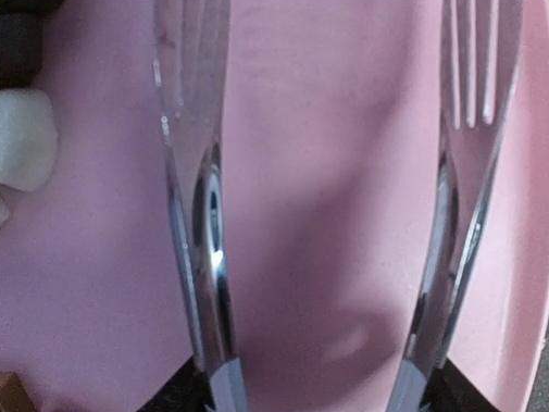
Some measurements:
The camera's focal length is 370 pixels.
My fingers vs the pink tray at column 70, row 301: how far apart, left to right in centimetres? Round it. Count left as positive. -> +8
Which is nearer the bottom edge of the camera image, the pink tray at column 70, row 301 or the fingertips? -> the fingertips
